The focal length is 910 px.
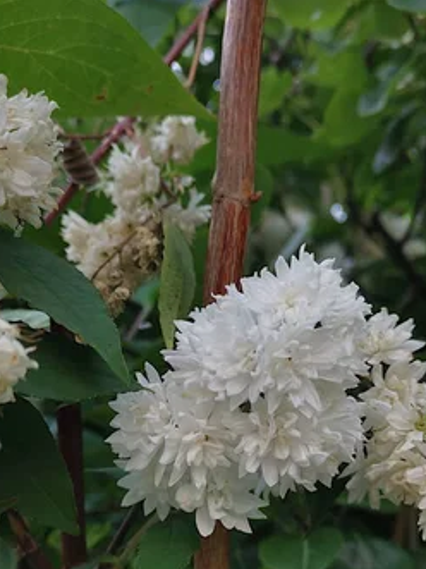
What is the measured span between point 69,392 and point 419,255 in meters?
0.77

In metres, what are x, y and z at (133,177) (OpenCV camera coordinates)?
(-0.05, -0.06, 0.53)

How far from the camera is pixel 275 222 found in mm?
1027

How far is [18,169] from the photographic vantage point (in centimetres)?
35

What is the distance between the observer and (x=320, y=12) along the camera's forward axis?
844 mm

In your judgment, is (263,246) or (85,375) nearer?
(85,375)

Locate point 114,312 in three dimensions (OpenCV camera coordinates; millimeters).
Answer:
(-47, 13, 438)

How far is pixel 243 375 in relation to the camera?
330 millimetres

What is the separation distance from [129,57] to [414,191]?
67cm

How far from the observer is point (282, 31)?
1.03m

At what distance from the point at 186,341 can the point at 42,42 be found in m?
0.18

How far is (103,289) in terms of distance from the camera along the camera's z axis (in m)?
0.45

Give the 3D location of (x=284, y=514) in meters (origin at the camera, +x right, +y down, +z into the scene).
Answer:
(0.04, 0.14, 0.56)

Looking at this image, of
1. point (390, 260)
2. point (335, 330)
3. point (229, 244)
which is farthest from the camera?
point (390, 260)

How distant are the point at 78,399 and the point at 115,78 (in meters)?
0.18

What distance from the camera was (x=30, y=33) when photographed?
0.43 metres

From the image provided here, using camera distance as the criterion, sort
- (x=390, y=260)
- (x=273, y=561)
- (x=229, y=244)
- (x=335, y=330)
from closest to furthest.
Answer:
(x=335, y=330) → (x=229, y=244) → (x=273, y=561) → (x=390, y=260)

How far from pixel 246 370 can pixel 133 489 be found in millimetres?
74

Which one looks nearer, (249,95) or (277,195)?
(249,95)

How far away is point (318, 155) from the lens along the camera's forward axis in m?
0.82

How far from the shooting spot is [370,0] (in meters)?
0.80

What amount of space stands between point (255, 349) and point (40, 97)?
0.13 meters

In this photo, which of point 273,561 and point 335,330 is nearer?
point 335,330
